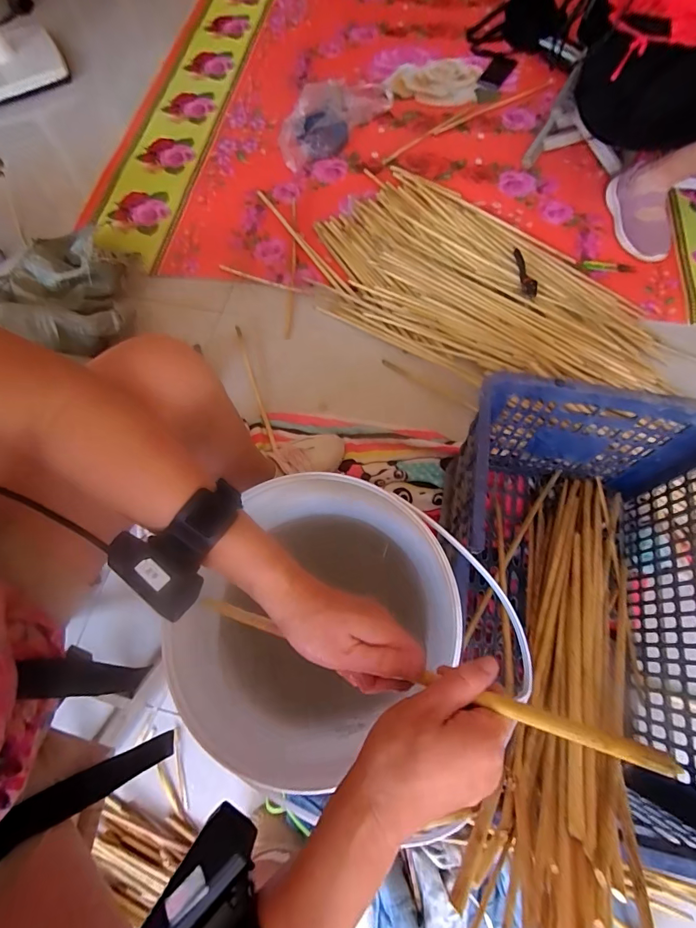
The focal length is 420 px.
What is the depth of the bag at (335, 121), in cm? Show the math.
Edges: (289, 168), (381, 85)
Real span ≈ 35.5 cm
Apparent span = sqrt((381 - 289)^2 + (168 - 85)^2) = 124 px
Depth = focal length * real span / apparent span = 420 * 35.5 / 124 = 120.2 cm
